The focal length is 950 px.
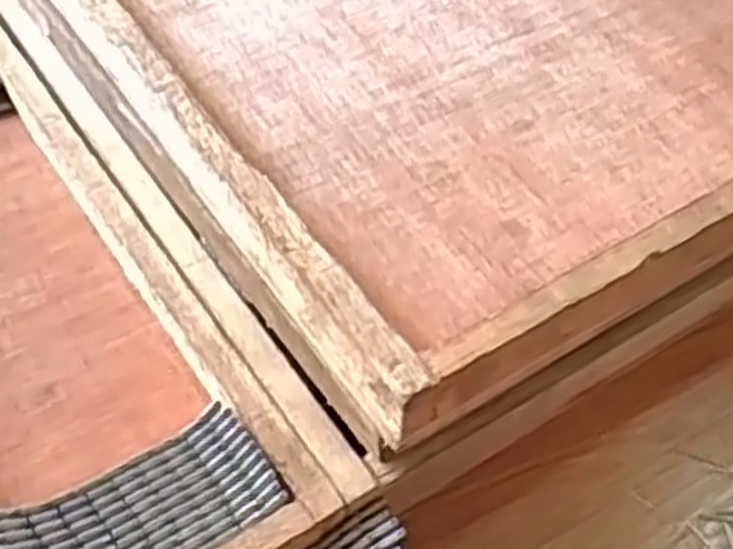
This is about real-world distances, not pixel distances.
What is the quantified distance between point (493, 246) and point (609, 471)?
0.093 metres

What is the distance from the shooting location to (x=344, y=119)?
338 mm

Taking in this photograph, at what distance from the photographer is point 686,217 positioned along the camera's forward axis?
11.21 inches

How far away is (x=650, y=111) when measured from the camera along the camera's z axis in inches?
13.66

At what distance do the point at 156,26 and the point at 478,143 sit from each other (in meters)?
0.135

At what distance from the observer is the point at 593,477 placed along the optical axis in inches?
12.91

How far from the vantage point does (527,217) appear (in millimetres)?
310

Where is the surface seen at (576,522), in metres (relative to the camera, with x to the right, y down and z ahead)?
(0.070, 0.082, 0.316)

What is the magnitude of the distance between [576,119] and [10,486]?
0.228 metres

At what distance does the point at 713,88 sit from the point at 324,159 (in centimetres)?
15.4

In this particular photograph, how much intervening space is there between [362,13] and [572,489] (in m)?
0.200

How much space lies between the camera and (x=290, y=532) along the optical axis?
0.279 m

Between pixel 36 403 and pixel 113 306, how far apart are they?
4.5 centimetres

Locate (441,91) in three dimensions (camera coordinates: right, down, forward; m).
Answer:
(0.028, -0.068, 0.349)

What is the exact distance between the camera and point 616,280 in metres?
0.269

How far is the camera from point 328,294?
0.855 ft

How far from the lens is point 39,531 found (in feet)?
0.923

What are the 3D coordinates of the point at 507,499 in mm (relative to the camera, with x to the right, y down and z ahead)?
(48, 75, 322)
